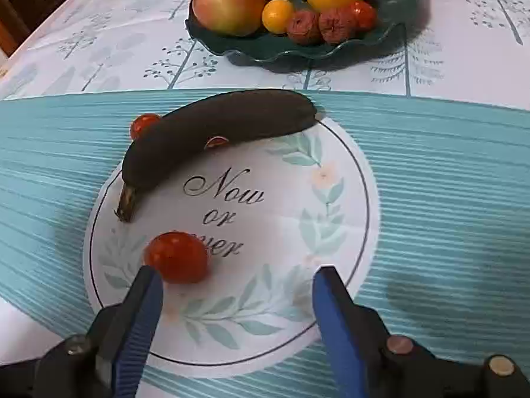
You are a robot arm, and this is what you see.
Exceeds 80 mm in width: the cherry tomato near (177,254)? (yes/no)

no

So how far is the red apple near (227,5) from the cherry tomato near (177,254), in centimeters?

Around 22.3 cm.

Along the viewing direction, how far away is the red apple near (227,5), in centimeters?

Maybe 29.7 cm.

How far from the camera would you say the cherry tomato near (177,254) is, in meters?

Depth: 0.196 m.

